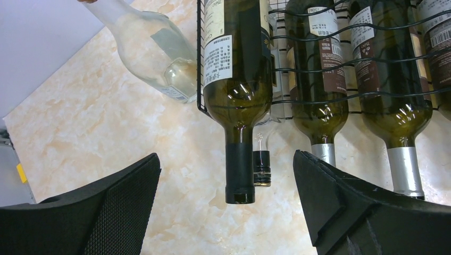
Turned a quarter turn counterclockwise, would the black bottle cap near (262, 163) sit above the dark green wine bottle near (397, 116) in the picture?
No.
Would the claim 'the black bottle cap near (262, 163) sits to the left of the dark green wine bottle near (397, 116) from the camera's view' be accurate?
Yes.
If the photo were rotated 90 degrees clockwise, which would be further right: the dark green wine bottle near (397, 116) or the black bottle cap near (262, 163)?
The dark green wine bottle.
